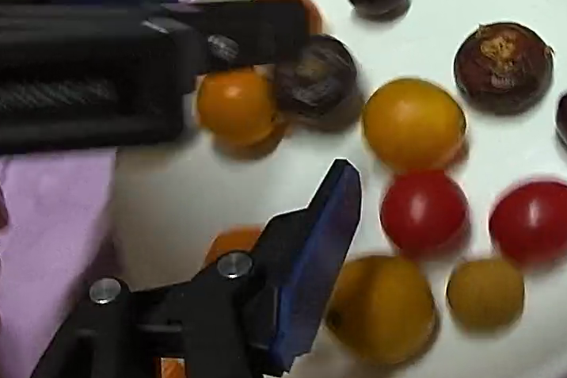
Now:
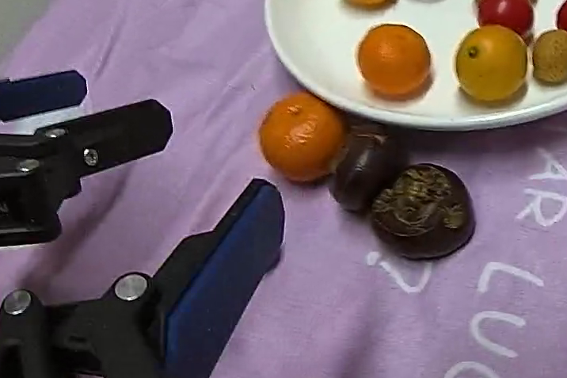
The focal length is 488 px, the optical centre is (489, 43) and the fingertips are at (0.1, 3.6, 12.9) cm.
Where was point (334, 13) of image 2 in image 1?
[207, 153]
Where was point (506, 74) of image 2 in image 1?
[400, 344]
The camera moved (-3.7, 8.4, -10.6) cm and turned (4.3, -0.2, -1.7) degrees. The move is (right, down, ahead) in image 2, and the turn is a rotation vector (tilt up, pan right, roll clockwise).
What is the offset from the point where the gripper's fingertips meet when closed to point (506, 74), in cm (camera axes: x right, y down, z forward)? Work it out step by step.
Match in image 1: (400, 344)
Lens distortion: too large to triangulate
Depth ≈ 22.2 cm
Right of the camera = (x - centre x) · depth / focal length = (506 - 489) · 22.2 / 488 = 0.8 cm
Down from the camera = (y - centre y) · depth / focal length = (74 - 43) · 22.2 / 488 = 1.4 cm
From the fingertips = (right, down, depth) - fingertips = (0.8, 1.4, 22.2) - (0.1, 3.6, 12.9) = (0.7, -2.2, 9.3) cm
Between the fingers? no
